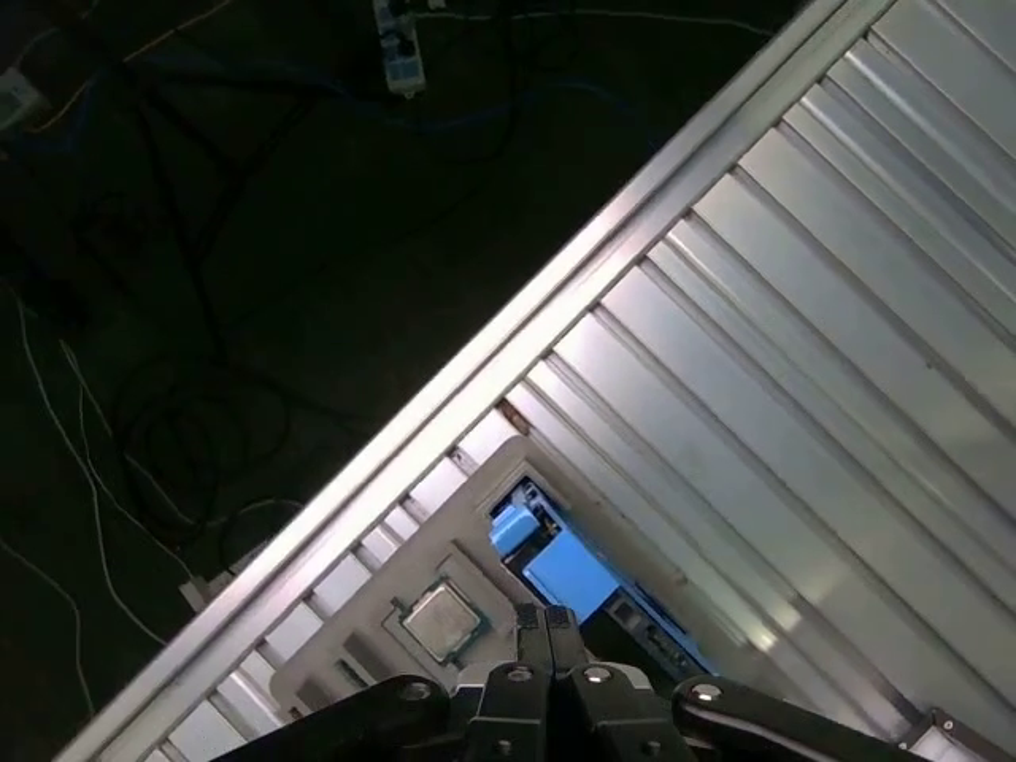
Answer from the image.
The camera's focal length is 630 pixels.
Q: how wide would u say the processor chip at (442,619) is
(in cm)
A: 3.6 centimetres.
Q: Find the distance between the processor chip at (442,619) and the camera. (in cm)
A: 34.5 centimetres.
